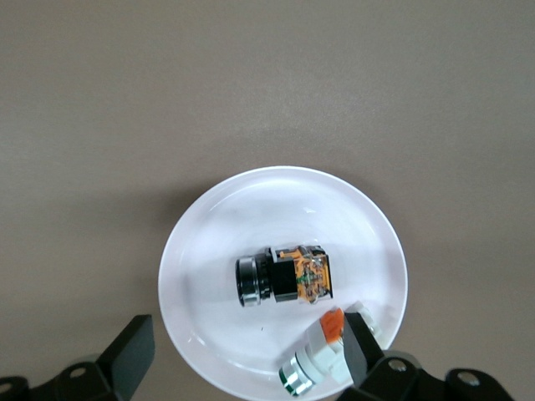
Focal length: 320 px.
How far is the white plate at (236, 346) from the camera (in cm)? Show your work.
Actual span ≈ 18.7 cm
Edges: (171, 336), (387, 220)
Span in pixels = √((387 − 171)² + (336 − 220)²) = 245 px
Depth = focal length × actual span / span in pixels = 320 × 18.7 / 245 = 24.4 cm
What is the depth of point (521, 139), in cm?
25.0
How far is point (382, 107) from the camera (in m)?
0.25
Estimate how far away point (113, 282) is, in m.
0.26
